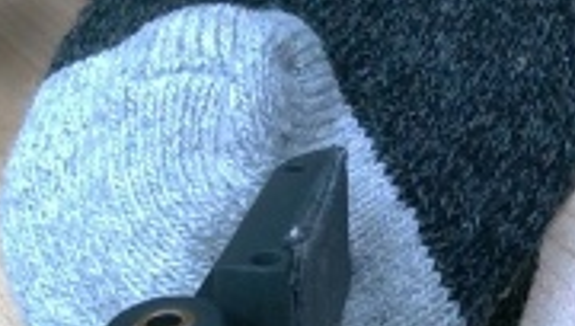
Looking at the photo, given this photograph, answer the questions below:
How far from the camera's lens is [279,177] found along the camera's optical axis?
9.2 centimetres

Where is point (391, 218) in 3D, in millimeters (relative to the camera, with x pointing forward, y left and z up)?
(124, -19, -10)

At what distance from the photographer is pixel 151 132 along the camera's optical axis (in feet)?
0.345

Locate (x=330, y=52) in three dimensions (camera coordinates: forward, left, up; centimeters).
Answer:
(14.0, -0.9, 2.2)

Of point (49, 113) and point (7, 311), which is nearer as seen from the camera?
point (49, 113)

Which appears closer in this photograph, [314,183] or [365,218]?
[314,183]

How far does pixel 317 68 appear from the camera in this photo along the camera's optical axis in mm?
137

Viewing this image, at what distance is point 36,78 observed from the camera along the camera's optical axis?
0.213 meters

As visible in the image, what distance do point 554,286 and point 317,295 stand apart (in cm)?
8.7

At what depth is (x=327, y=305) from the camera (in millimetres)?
85

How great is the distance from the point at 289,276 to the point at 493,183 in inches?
2.54

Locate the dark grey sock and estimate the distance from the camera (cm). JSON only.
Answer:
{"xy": [445, 7], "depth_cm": 13.9}

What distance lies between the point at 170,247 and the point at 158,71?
0.100 ft

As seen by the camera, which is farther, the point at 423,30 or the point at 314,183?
the point at 423,30

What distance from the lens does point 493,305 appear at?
11.9 cm

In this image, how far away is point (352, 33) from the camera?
0.141m

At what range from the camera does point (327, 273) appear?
0.280ft
